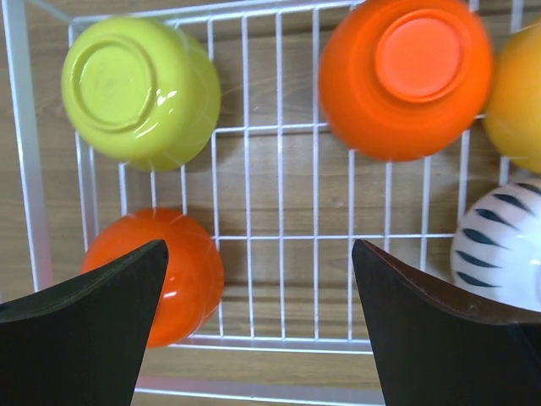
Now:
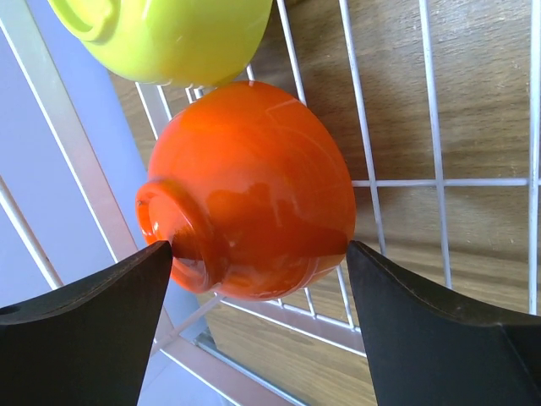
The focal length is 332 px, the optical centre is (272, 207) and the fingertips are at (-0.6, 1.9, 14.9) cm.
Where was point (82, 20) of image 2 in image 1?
[96, 116]
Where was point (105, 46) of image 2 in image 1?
[108, 135]
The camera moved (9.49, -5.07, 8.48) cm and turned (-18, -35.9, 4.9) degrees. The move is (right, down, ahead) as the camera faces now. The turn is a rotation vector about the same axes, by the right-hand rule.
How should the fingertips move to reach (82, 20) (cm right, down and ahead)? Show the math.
Same point in image 1: (96, 116)
Lens distortion: small
With the camera's turn undone = (96, 116) rotated by (18, 35.9, -4.9) degrees = (301, 14)
Shift in x = 301 − 82 = 219 px
Pixels from centre = 301 − 272 = 29 px
Depth = (focal length × move right − pixels from centre × move ahead) ÷ shift = (332 × 9.49 − 29 × 8.48) ÷ 219 = (3150.68 − 245.92) ÷ 219 = 2904.76 ÷ 219 = 13.3 cm
Right of the camera ≈ -7.8 cm
Down from the camera ≈ -7.6 cm
Offset = (right, down, depth) − fingertips = (-7.8, -7.6, 13.3) − (-0.6, 1.9, 14.9) = (-7.2, -9.5, -1.6) cm
Between the fingers? no
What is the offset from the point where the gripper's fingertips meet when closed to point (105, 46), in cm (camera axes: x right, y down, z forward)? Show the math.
Same point in image 1: (108, 135)
Lens distortion: small
With the camera's turn undone = (108, 135) rotated by (18, 35.9, -4.9) degrees = (314, 31)
Shift in x = 314 − 105 = 209 px
Pixels from centre = 314 − 272 = 42 px
Depth = (focal length × move right − pixels from centre × move ahead) ÷ shift = (332 × 9.49 − 42 × 8.48) ÷ 209 = (3150.68 − 356.16) ÷ 209 = 2794.52 ÷ 209 = 13.4 cm
Right of the camera = (x − centre x) × depth ÷ focal length = (105 − 272) × 13.4 ÷ 332 = -6.7 cm
Down from the camera = (y − centre y) × depth ÷ focal length = (46 − 207) × 13.4 ÷ 332 = -6.5 cm
Offset = (right, down, depth) − fingertips = (-6.7, -6.5, 13.4) − (-0.6, 1.9, 14.9) = (-6.1, -8.4, -1.5) cm
Between the fingers? no
